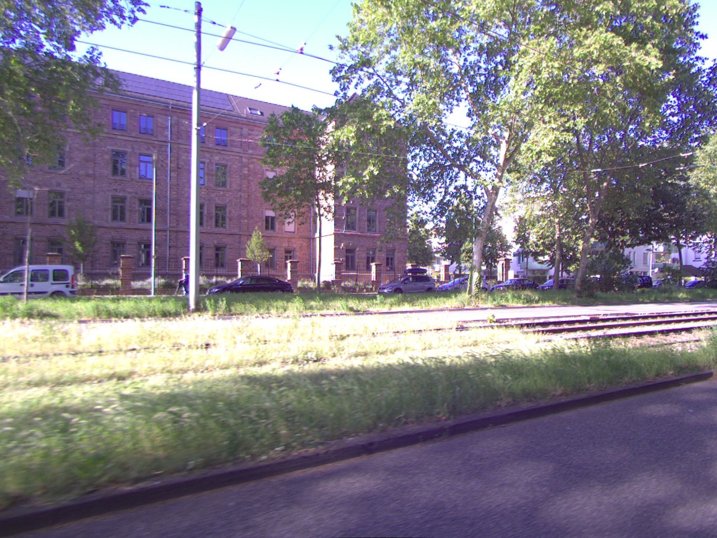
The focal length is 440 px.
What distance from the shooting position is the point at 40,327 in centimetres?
954

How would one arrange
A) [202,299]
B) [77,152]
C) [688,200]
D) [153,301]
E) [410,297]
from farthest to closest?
[688,200] → [77,152] → [410,297] → [202,299] → [153,301]

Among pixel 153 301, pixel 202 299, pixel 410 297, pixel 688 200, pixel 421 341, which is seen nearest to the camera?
pixel 421 341

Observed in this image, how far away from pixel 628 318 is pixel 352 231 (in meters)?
31.6

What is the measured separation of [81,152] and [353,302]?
31195 millimetres

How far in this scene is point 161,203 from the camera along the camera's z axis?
41.1 meters

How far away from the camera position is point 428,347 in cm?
768

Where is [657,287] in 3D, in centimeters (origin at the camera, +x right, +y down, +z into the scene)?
(2489, 145, 3529)

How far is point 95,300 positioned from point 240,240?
28428mm

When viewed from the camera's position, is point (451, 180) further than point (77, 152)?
No

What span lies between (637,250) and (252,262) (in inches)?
2297

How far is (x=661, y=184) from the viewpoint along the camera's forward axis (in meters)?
38.5

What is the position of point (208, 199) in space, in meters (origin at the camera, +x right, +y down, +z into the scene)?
(-14.21, -6.34, 42.89)

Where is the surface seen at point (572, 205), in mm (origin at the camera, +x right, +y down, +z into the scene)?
(19134, -5468, 38320)

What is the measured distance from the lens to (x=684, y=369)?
6.16 meters

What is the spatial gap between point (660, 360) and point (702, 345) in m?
1.61

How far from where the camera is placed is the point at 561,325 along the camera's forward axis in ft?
40.6

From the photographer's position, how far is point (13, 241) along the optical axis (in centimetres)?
3645

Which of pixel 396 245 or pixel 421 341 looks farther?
pixel 396 245

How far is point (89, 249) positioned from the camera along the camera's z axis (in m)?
33.4

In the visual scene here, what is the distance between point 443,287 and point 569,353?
22942 mm

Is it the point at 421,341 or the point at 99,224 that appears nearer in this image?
the point at 421,341

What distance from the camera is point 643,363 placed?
598 cm
